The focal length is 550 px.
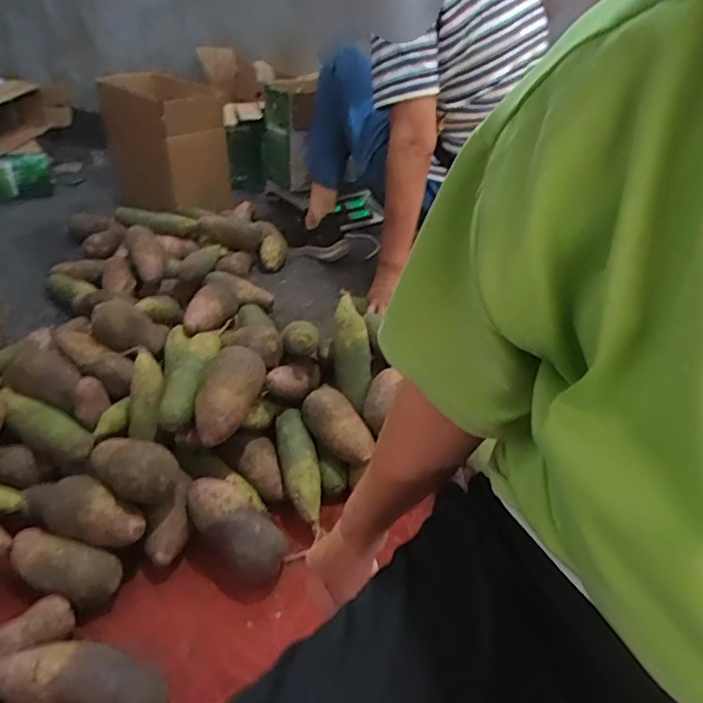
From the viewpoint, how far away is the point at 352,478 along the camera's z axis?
80.1 cm

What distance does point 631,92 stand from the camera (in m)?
0.199

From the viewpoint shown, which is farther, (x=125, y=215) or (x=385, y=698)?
(x=125, y=215)

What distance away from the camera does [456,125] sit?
3.539ft

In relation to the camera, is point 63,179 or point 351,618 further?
point 63,179

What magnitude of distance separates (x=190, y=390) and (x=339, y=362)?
23.4cm

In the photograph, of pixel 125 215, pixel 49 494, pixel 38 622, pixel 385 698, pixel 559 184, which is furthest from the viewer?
pixel 125 215

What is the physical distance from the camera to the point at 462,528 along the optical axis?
38.0 centimetres

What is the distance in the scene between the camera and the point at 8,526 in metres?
0.714

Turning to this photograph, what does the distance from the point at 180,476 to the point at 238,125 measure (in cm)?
131.3

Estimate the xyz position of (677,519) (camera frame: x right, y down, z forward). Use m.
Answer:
(0.115, 0.059, 0.195)

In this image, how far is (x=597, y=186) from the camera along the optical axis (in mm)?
217

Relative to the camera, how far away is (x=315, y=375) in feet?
2.943

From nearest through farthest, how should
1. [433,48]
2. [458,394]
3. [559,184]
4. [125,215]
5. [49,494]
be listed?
[559,184] → [458,394] → [49,494] → [433,48] → [125,215]

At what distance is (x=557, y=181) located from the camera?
222 millimetres

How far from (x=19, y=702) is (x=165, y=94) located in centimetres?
134.2

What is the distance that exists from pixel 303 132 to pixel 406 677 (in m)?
1.450

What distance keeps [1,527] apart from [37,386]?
9.37 inches

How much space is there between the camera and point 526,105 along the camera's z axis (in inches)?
9.19

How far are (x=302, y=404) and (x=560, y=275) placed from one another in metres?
0.665

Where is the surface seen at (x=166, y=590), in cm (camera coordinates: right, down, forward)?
(-23.5, 30.3, 70.2)

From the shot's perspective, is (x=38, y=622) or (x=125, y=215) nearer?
(x=38, y=622)

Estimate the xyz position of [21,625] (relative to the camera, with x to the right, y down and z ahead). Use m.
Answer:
(-0.365, 0.304, 0.612)
